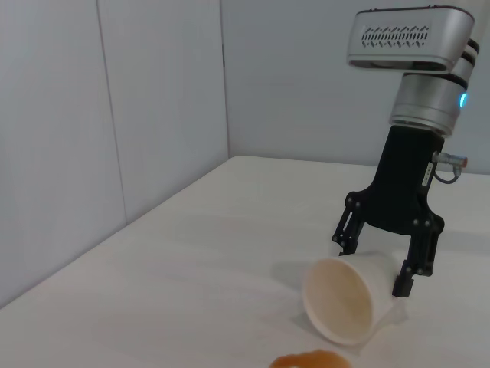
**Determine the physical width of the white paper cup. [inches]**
Roughly 3.2 inches.

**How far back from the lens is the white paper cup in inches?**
Roughly 16.3 inches.

